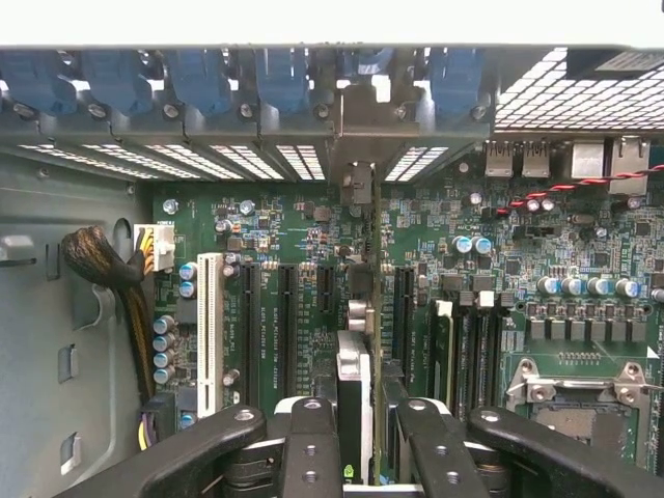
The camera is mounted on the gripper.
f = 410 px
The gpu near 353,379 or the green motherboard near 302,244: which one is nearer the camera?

The closer one is the gpu.

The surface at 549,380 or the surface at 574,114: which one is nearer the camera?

The closer one is the surface at 574,114.

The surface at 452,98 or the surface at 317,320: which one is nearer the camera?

The closer one is the surface at 452,98.

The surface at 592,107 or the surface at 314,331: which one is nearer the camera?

The closer one is the surface at 592,107.

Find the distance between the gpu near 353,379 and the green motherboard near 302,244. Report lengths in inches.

Approximately 3.9 inches.

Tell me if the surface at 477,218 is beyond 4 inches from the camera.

Yes

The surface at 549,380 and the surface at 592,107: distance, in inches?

Around 5.5 inches.

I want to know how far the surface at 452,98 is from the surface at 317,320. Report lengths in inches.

Around 5.8 inches.

